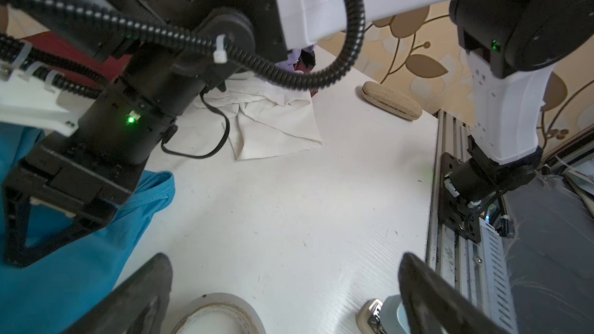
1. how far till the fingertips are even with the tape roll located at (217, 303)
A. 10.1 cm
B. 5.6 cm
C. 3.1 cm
B.
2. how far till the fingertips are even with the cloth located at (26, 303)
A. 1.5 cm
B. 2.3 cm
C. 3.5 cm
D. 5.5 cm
D.
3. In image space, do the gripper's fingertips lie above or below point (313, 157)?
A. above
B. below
B.
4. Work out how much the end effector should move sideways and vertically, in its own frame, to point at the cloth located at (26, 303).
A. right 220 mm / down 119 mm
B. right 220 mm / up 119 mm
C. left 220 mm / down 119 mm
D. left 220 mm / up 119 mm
C.
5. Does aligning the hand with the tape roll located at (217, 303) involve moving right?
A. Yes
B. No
B.
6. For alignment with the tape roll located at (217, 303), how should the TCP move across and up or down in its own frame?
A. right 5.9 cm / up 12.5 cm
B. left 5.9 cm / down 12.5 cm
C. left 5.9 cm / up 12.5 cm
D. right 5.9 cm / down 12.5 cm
B.
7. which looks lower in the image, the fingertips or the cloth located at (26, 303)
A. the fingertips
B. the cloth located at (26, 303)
B.
